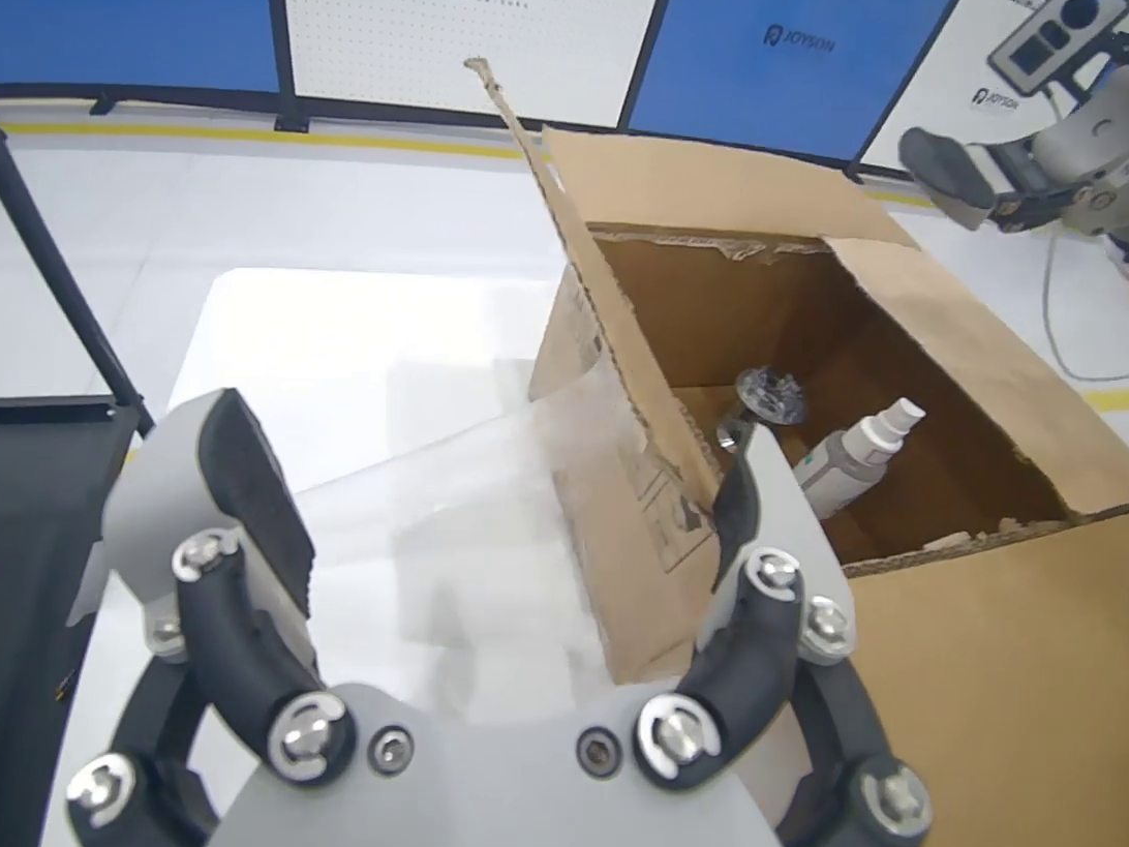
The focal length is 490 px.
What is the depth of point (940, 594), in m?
0.177
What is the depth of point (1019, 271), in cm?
245.1
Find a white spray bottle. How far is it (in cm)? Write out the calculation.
Location: (856, 451)
Endpoints: (845, 430), (881, 479)
Apparent span = sqrt((881 - 845)**2 + (479 - 430)**2) = 61 px
Physical span ~ 3.6 cm
Depth = focal length * physical span / apparent span = 490 * 3.6 / 61 = 28.9 cm
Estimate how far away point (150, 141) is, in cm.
185.1
